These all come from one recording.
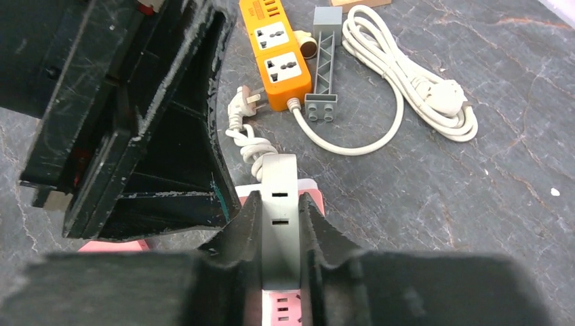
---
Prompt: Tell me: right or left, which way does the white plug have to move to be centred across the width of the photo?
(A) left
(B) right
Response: (A) left

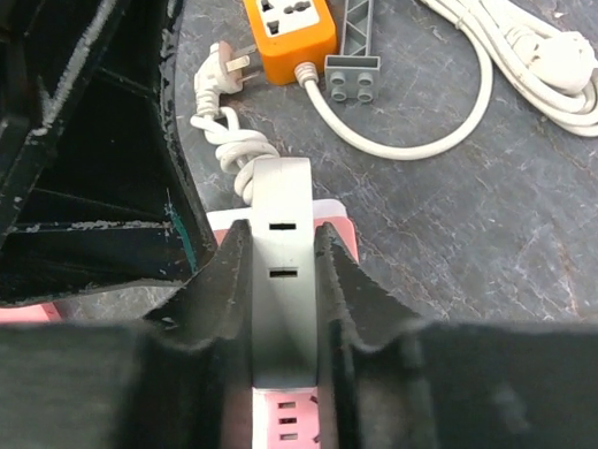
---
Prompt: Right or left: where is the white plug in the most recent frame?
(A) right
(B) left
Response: (A) right

